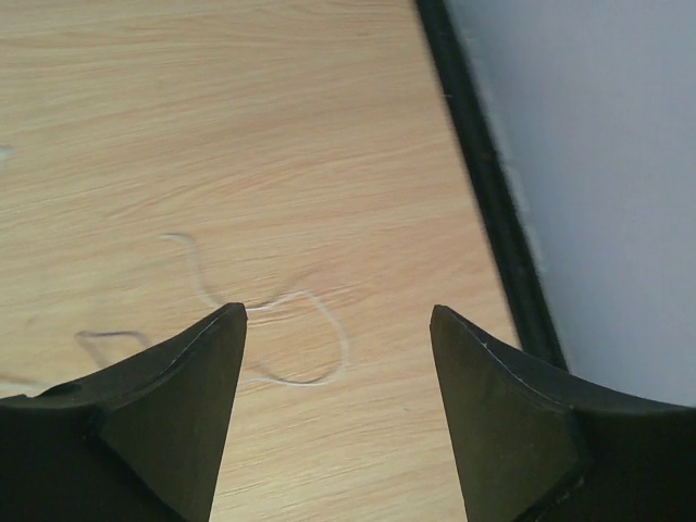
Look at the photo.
- Camera distance of the spot at pixel (452, 94), in centimeters? Just the number.
= 45.7
- does the spot at pixel (592, 395) sit further than 3cm away from the lens
Write 1 for yes and 0 for no.
= 1
- What's the straight distance from the spot at pixel (452, 94) over to the spot at pixel (592, 395), in centimeters? Just the number.
= 43.9
- Is the spot at pixel (510, 197) farther from the camera than the spot at pixel (114, 258), or is it the other way around?
= spot at pixel (510, 197)
- Please give distance of the spot at pixel (489, 86) from the spot at pixel (114, 258). Answer in centimeters. Just the number.
= 42.2
